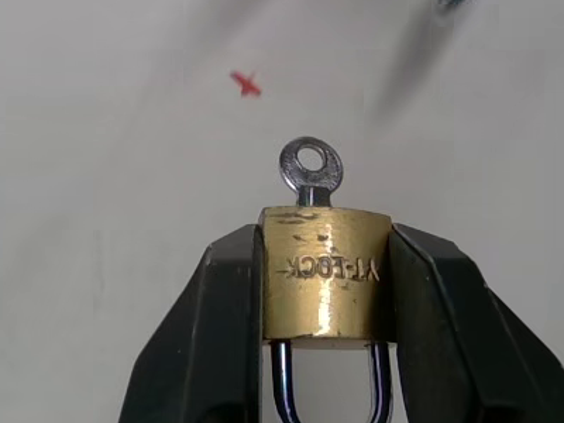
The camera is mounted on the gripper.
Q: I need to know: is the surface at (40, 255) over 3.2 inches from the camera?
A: Yes.
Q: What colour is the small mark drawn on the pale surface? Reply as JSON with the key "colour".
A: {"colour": "red"}
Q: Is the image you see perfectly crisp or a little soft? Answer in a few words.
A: A little soft
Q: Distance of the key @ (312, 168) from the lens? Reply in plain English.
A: I'd say 4.4 inches.
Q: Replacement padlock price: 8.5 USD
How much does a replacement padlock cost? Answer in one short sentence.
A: A replacement padlock costs 8.5 USD.
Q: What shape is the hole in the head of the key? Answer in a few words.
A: Round
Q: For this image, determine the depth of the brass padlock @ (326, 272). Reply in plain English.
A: I'd estimate 3.7 inches.
